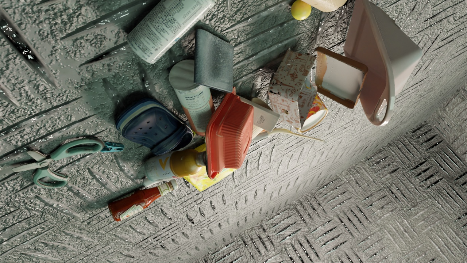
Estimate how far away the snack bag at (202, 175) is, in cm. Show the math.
Endpoints: (195, 148), (228, 175)
Actual size: about 13.3 cm
Size in the image = sqrt((228 - 195)^2 + (175 - 148)^2) = 43 px
Focal length: about 330 px
Distance from the camera = focal length * actual size / size in the image = 330 * 13.3 / 43 = 102.1 cm
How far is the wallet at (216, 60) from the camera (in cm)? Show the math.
Endpoints: (197, 29), (231, 92)
Actual size: about 13.6 cm
Size in the image = sqrt((231 - 197)^2 + (92 - 29)^2) = 72 px
Distance from the camera = focal length * actual size / size in the image = 330 * 13.6 / 72 = 62.3 cm
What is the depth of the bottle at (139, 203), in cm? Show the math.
Endpoints: (111, 213), (177, 183)
Actual size: about 21.6 cm
Size in the image = sqrt((177 - 111)^2 + (213 - 183)^2) = 72 px
Distance from the camera = focal length * actual size / size in the image = 330 * 21.6 / 72 = 99.0 cm
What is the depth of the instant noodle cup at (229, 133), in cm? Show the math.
Endpoints: (234, 88), (227, 167)
Actual size: about 18.6 cm
Size in the image = sqrt((234 - 227)^2 + (167 - 88)^2) = 79 px
Distance from the camera = focal length * actual size / size in the image = 330 * 18.6 / 79 = 77.7 cm
